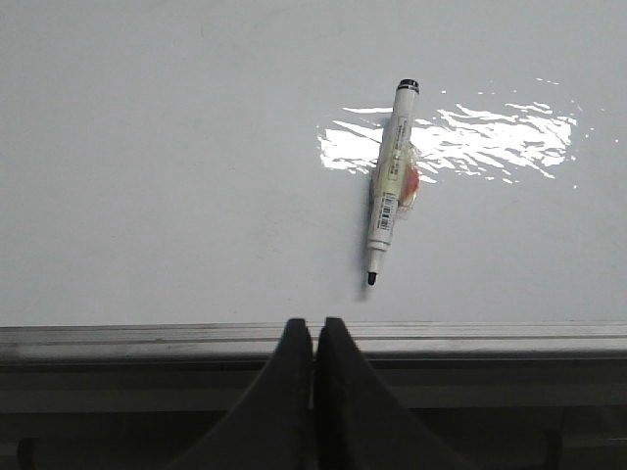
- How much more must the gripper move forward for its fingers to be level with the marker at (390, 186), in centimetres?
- The marker at (390, 186): 19 centimetres.
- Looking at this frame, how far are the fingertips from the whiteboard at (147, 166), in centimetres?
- It measures 24 centimetres.
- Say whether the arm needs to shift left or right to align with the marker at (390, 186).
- Right, no doubt.
